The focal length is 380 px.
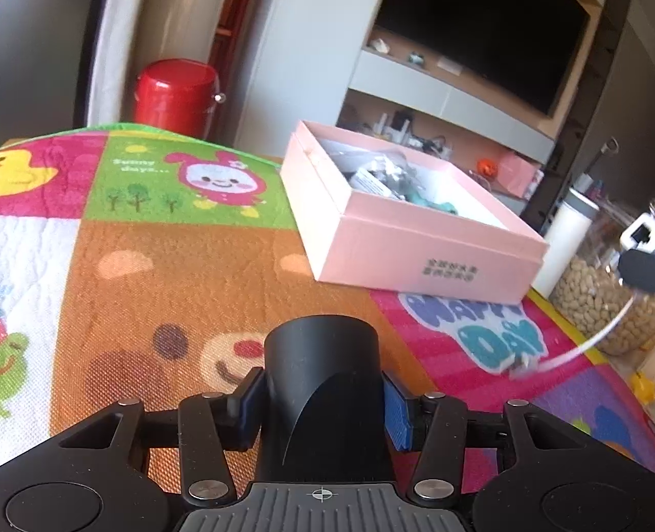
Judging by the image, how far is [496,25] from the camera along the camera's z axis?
1781 mm

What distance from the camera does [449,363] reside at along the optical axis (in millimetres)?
227

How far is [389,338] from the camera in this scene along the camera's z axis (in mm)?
231

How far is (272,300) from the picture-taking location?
8.96 inches

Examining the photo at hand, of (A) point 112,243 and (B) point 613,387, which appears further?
(B) point 613,387

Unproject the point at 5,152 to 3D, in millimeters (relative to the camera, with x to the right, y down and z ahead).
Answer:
(-332, -125, 279)

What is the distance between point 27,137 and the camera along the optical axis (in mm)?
838

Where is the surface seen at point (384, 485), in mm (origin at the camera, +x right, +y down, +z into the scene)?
(11, 40, 61)

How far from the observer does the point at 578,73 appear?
83.54 inches

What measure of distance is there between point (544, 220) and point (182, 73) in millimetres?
3026

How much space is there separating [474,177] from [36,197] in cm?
259.6

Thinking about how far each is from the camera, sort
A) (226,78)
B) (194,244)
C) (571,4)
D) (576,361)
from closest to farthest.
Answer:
(194,244) < (576,361) < (226,78) < (571,4)

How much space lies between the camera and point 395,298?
272 mm

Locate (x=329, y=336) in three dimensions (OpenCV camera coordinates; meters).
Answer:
(0.001, 0.024, 0.131)

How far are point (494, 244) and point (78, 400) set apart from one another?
11.25 inches

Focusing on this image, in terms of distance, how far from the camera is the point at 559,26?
73.70 inches

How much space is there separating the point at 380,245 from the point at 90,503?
22.6 cm

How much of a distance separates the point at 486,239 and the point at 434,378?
0.395 ft

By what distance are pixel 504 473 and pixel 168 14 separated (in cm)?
148.2

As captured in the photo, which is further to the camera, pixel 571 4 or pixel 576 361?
pixel 571 4

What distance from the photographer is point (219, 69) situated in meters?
1.58

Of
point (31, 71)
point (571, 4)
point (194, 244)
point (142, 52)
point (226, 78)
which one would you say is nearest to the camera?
point (194, 244)

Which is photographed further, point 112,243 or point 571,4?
point 571,4
